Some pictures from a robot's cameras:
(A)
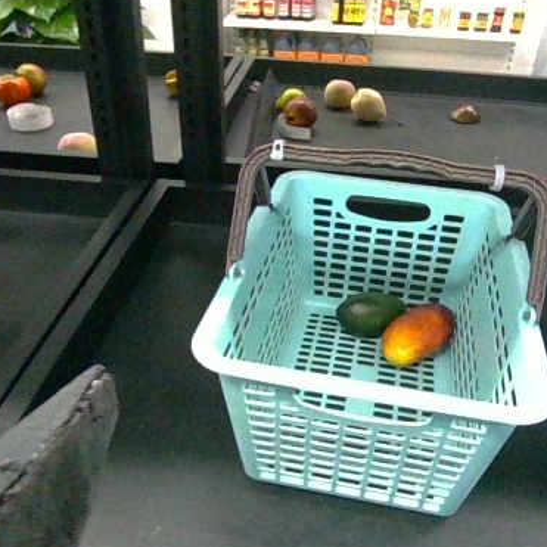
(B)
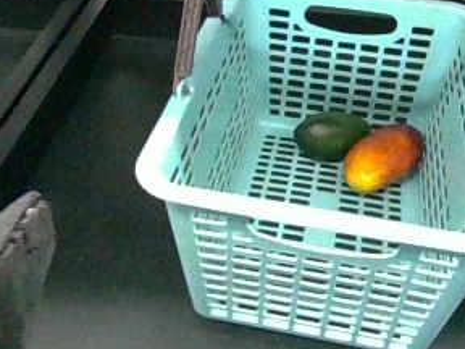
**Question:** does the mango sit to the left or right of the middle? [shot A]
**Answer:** right

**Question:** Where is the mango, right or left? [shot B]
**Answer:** right

